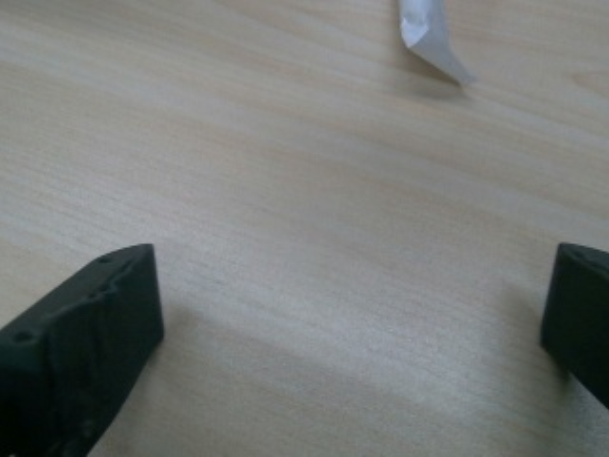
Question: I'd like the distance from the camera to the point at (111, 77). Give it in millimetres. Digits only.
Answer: 141

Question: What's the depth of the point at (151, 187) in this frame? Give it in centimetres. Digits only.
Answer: 12.1

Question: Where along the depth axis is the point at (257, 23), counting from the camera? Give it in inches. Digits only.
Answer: 5.9

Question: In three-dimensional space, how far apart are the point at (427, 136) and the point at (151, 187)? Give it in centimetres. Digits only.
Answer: 8.4

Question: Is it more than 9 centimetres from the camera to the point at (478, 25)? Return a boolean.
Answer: True

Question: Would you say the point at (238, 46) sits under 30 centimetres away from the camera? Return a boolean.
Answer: True

